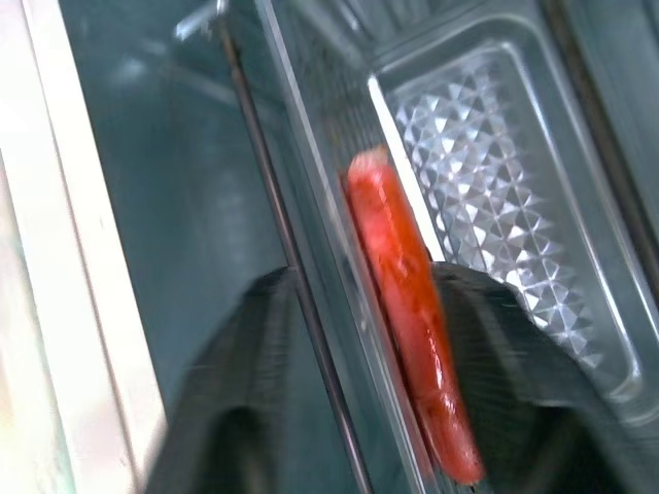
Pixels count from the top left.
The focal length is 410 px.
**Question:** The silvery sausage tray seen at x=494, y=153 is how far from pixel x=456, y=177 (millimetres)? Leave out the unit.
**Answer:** 31

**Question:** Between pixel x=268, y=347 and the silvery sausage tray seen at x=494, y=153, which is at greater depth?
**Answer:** silvery sausage tray seen at x=494, y=153

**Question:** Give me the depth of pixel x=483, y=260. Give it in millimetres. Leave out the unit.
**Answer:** 284

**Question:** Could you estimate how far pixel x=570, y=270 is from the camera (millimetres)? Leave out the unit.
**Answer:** 266

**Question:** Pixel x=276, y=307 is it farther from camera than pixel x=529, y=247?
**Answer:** no

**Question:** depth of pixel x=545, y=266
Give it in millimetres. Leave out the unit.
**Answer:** 273

